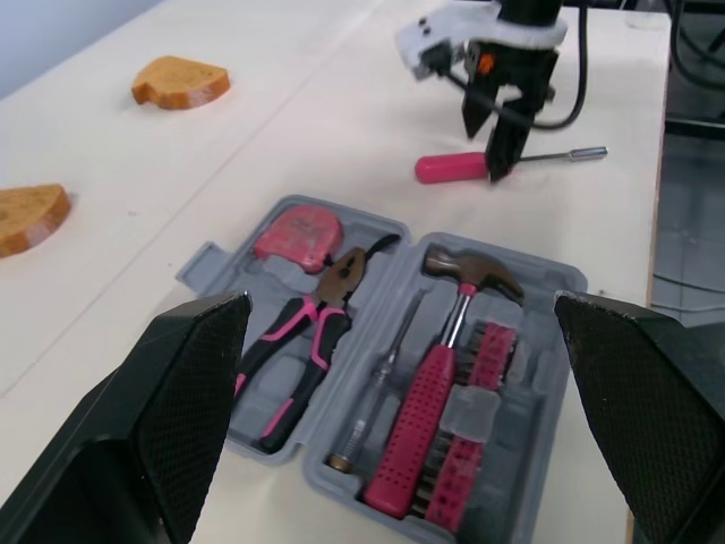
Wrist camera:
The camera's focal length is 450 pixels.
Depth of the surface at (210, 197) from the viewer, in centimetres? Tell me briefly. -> The depth is 43.0 centimeters.
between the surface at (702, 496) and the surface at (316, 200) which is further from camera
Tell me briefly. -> It would be the surface at (316, 200).
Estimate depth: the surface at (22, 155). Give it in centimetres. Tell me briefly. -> Approximately 51.4 centimeters.
